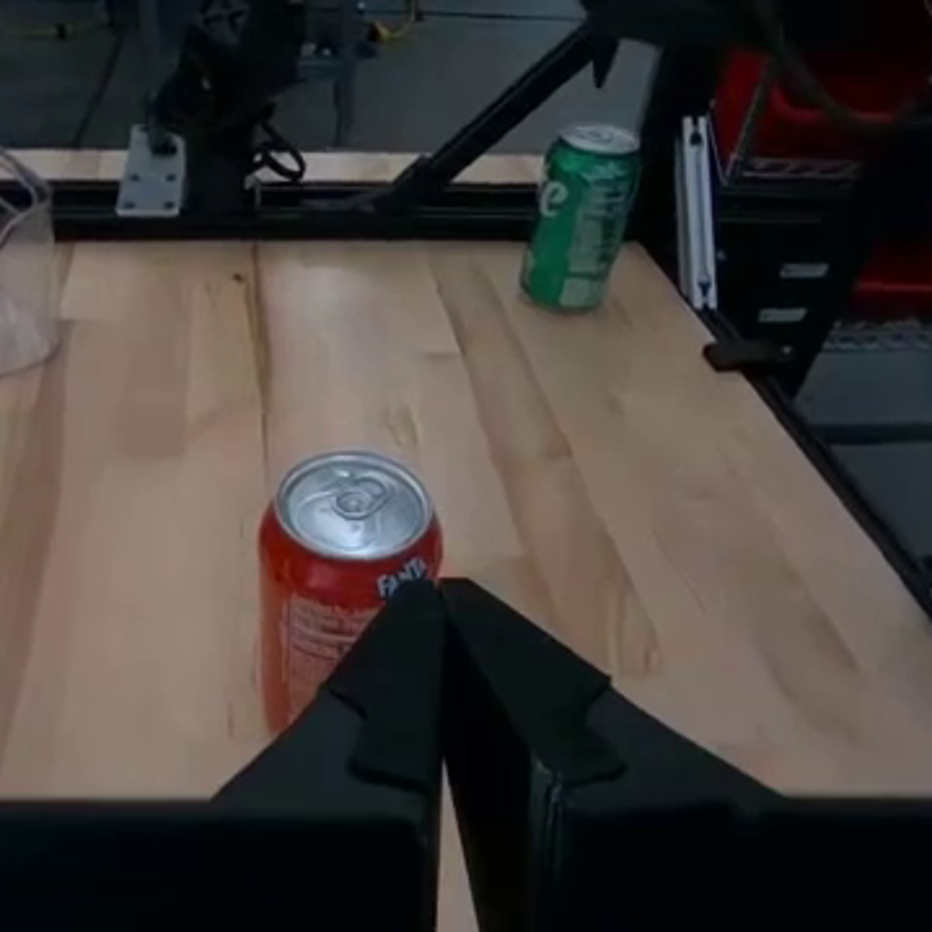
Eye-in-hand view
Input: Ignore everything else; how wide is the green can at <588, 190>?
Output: My estimate is 62 millimeters.
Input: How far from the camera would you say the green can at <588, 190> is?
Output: 571 millimeters from the camera.
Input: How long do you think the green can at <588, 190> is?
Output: around 129 millimeters
